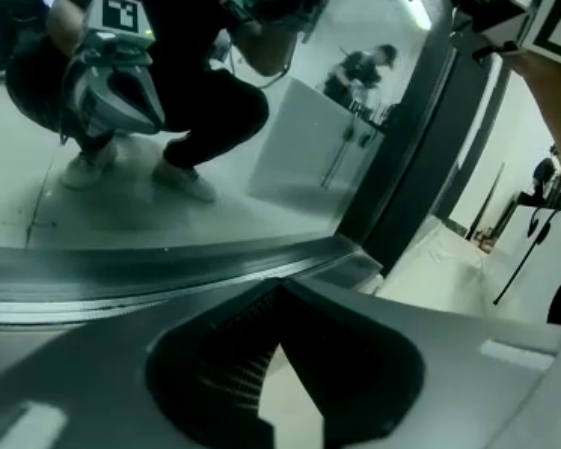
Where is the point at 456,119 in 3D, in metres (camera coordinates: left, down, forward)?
(-0.422, -0.226, 0.421)

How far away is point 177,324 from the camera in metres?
0.069

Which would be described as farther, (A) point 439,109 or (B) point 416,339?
(A) point 439,109

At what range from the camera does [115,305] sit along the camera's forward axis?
22.4 cm

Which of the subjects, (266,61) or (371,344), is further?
(266,61)

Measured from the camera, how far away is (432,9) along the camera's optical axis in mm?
351

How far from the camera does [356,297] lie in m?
0.088

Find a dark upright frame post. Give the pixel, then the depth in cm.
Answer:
(421, 149), 48.2 cm

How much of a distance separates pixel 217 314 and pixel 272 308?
34 millimetres

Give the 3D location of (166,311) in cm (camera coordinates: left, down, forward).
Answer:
(4.0, 3.2, 7.7)

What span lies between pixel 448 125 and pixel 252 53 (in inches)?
19.93

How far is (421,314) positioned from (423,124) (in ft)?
1.840

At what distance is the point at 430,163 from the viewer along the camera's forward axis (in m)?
0.476

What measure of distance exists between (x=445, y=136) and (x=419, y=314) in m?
0.561

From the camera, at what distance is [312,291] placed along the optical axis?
9.7 cm

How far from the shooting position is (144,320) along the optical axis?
68 millimetres

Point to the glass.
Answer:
(6, 136)

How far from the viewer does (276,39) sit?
0.168m
